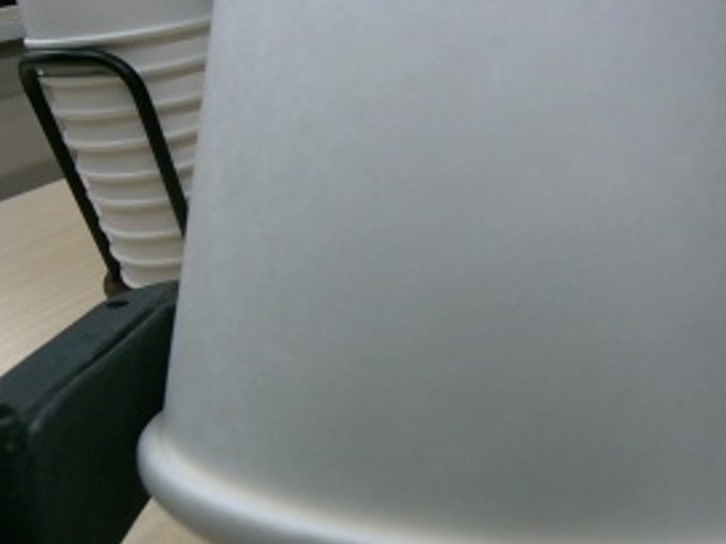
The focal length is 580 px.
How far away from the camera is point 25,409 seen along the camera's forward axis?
0.061 meters

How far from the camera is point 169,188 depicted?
25.7cm

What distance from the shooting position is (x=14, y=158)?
56.00 inches

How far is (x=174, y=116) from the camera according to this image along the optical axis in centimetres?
24.8

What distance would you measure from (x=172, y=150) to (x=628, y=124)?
0.761 ft

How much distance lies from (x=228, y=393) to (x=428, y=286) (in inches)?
0.95

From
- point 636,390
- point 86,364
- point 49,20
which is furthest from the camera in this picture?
point 49,20

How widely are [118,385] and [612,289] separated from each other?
0.057m

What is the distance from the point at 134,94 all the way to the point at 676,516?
23.8cm

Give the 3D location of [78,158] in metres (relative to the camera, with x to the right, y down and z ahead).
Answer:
(-0.127, -0.051, 0.271)

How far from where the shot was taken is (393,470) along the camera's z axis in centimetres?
5.2

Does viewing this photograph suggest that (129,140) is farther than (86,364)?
Yes

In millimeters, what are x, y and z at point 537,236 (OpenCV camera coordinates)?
(15, -3, 49)

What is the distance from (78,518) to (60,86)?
0.229 meters

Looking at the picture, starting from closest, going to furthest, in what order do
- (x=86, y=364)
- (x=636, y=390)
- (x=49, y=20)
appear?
(x=636, y=390), (x=86, y=364), (x=49, y=20)

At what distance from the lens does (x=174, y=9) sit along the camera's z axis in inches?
9.34

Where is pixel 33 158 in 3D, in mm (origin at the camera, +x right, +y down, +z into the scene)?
(-783, -273, 1450)

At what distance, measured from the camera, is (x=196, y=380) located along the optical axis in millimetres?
64

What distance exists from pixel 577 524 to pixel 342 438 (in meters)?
0.022

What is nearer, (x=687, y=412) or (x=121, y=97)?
(x=687, y=412)

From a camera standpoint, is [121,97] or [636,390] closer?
[636,390]

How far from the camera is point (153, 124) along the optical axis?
9.53 inches

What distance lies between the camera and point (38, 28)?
242mm
